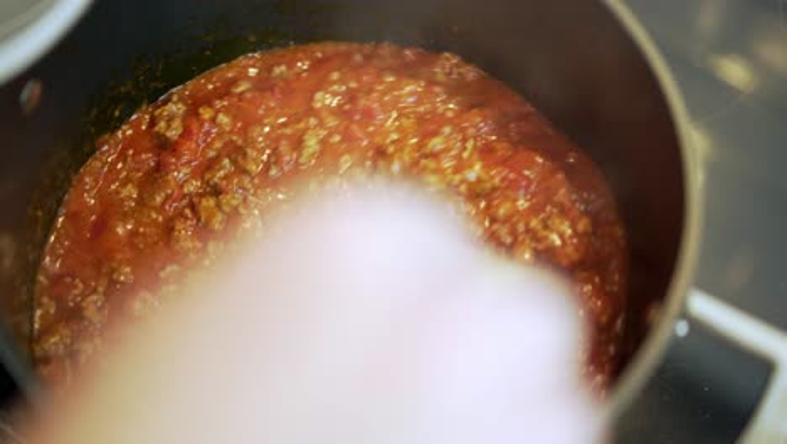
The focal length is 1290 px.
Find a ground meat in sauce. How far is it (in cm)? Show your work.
Position in the image: (327, 140)
Edges: (64, 206), (589, 160)
Span in pixels = sqrt((589 - 64)^2 + (206 - 160)^2) = 527 px
Real span ≈ 19.5 cm
Distance from the camera = focal length * real span / span in pixels = 1290 * 19.5 / 527 = 47.7 cm
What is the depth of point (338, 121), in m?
0.489
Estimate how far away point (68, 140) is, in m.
0.470
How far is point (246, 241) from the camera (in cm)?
46.2
